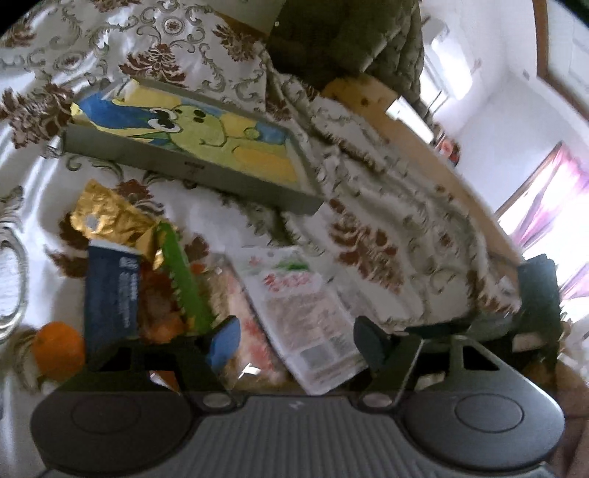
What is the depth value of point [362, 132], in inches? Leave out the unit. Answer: 25.8
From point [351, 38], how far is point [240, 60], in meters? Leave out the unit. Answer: 0.356
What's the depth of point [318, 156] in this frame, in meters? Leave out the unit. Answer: 0.542
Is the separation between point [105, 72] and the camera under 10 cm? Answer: No.
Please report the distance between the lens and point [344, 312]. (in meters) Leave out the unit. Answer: 0.271
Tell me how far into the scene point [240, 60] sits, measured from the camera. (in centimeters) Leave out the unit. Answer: 60.3
